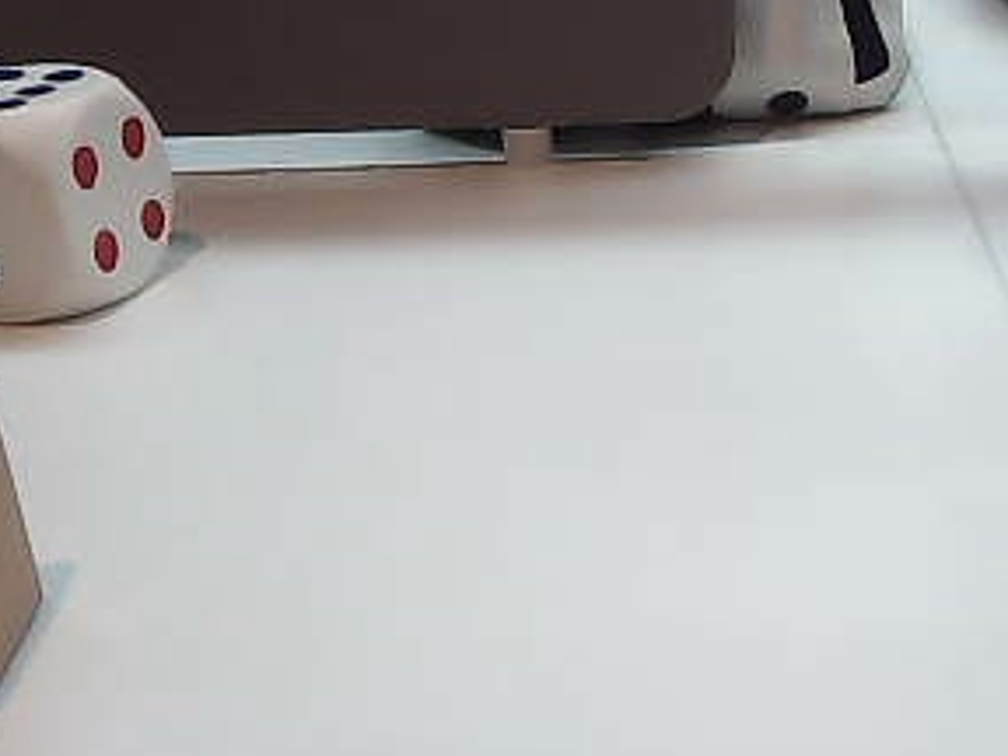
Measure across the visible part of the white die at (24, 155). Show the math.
Actual span ≈ 10.5 cm
Endpoints: (24, 64), (24, 320)
Span in the image = 320 − 64 = 256 px
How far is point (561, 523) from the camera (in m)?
0.46
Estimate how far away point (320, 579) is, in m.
0.44
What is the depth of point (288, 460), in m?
0.50
